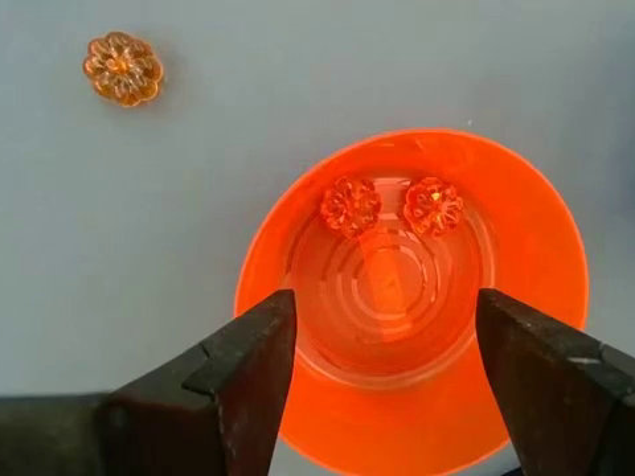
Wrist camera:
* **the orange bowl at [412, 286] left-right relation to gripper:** right
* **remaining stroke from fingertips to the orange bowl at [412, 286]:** 7cm
